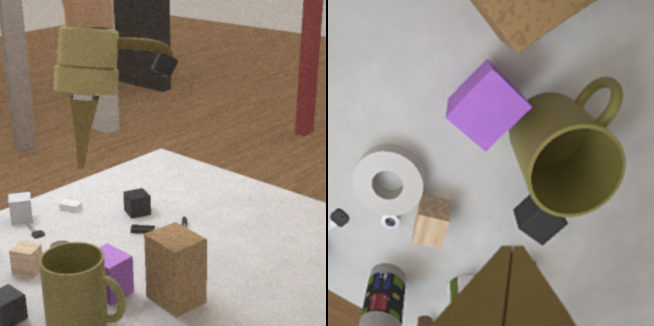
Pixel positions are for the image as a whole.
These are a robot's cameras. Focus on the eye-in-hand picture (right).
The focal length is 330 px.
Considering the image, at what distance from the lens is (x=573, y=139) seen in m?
0.32

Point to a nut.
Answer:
[389,222]

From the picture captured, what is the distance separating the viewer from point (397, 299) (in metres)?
0.34

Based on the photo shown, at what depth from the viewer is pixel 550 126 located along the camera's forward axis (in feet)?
0.76

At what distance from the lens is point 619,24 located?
278 mm

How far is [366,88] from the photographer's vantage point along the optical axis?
0.29m

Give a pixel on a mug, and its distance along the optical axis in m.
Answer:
[574, 155], 0.326 m

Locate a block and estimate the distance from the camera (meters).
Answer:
[485, 106], 0.246 meters

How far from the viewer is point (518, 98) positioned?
0.806 feet

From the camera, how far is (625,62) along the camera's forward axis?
295mm

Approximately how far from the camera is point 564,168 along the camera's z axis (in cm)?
32.1
